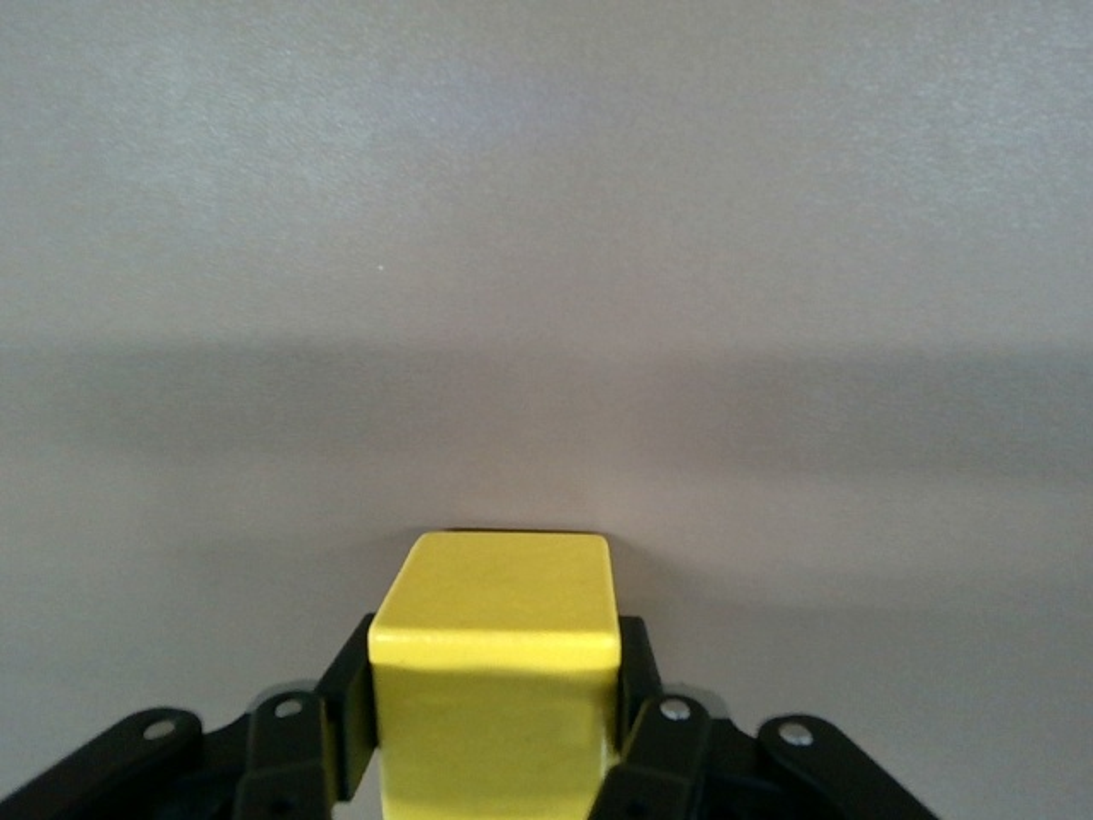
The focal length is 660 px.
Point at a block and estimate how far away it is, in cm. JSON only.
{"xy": [492, 672], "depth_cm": 12.9}
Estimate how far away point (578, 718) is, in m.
0.131
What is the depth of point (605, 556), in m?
0.162
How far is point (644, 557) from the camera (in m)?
0.177
